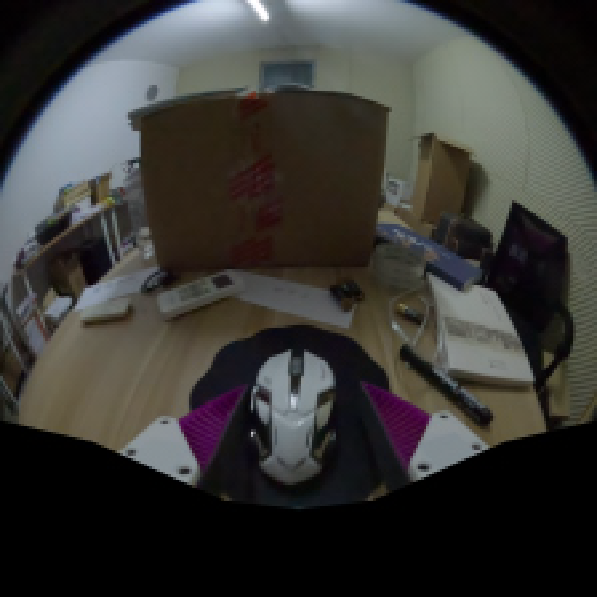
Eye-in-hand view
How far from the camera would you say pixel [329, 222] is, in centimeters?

It's 37.7 centimeters away.

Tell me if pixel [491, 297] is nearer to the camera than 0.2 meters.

No.

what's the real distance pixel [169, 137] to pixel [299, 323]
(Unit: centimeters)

35.8 centimeters

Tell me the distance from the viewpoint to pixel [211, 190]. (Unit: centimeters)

I'd say 32.3 centimeters.

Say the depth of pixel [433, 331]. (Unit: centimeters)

It's 28.2 centimeters away.

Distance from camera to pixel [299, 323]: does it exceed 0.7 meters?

No.

